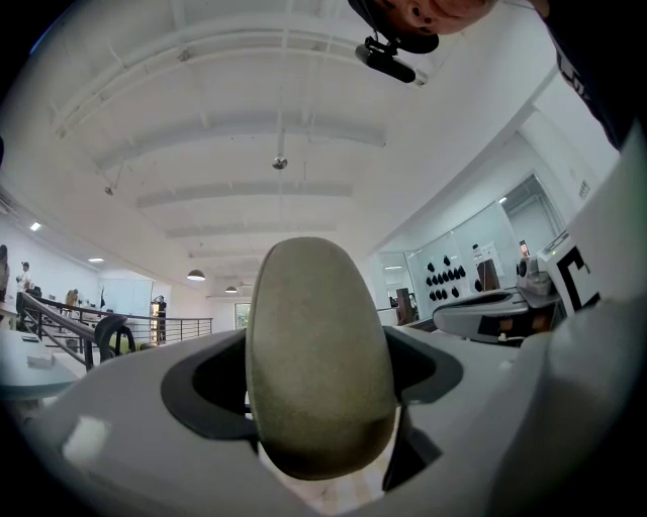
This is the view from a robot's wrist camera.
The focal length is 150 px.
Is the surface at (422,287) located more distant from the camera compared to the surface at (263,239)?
no
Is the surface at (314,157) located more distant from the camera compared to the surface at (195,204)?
no
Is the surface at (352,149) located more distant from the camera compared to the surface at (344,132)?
yes
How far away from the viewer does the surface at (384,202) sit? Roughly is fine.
approx. 246 cm
